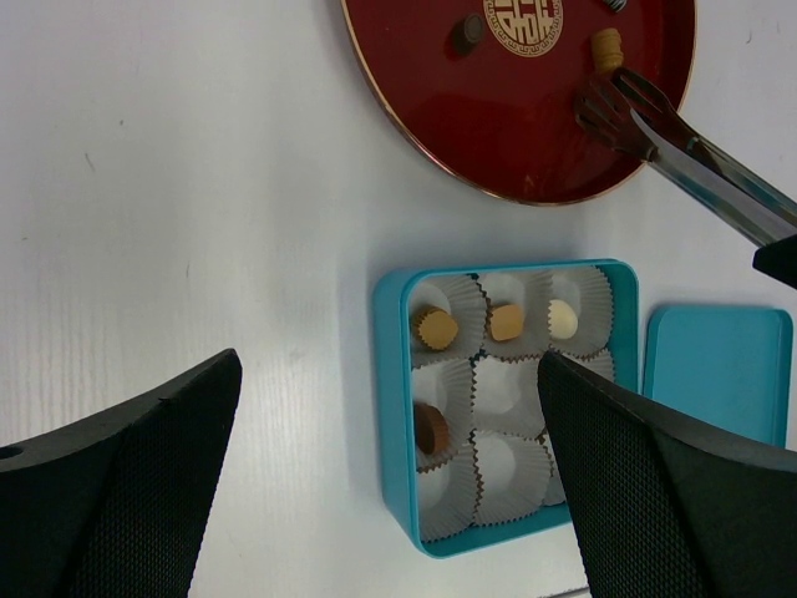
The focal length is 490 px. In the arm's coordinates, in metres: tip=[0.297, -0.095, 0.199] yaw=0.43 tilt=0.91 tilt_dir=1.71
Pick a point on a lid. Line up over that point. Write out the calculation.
Lid: at (717, 360)
Where the gripper would land: (295, 324)
Error right in the image ≈ 0.396 m
Error up in the image ≈ -0.044 m
Image right, in the arm's axes = (cos(yaw), sin(yaw)) = (cos(0.43), sin(0.43)) = (0.909, 0.417)
Image up, in the arm's axes = (-sin(yaw), cos(yaw)) = (-0.417, 0.909)
Move = error right × image right + error up × image up = 0.396 × (0.909, 0.417) + (-0.044) × (-0.417, 0.909) = (0.378, 0.125) m
Goal = tip + move = (0.297, -0.095) + (0.378, 0.125) = (0.675, 0.030) m
Distance to move = √(0.378² + 0.125²) = 0.398 m
Already lined up (within 0.02 m)? 0.398 ≥ 0.02, so no
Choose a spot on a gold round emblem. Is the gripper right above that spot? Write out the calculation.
Gold round emblem: at (527, 25)
Where the gripper would land: (295, 324)
Error right in the image ≈ 0.170 m
Error up in the image ≈ 0.221 m
Image right, in the arm's axes = (cos(yaw), sin(yaw)) = (cos(0.43), sin(0.43)) = (0.909, 0.417)
Image up, in the arm's axes = (-sin(yaw), cos(yaw)) = (-0.417, 0.909)
Move = error right × image right + error up × image up = 0.170 × (0.909, 0.417) + 0.221 × (-0.417, 0.909) = (0.062, 0.272) m
Goal = tip + move = (0.297, -0.095) + (0.062, 0.272) = (0.359, 0.177) m
Distance to move = √(0.062² + 0.272²) = 0.279 m
Lined up (within 0.02 m)? 0.279 ≥ 0.02, so no
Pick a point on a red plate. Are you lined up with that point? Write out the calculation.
Red plate: at (488, 112)
Where the gripper would land: (295, 324)
Error right in the image ≈ 0.137 m
Error up in the image ≈ 0.152 m
Image right, in the arm's axes = (cos(yaw), sin(yaw)) = (cos(0.43), sin(0.43)) = (0.909, 0.417)
Image up, in the arm's axes = (-sin(yaw), cos(yaw)) = (-0.417, 0.909)
Move = error right × image right + error up × image up = 0.137 × (0.909, 0.417) + 0.152 × (-0.417, 0.909) = (0.061, 0.195) m
Goal = tip + move = (0.297, -0.095) + (0.061, 0.195) = (0.358, 0.100) m
Distance to move = √(0.061² + 0.195²) = 0.204 m
Lined up (within 0.02 m)? 0.204 ≥ 0.02, so no
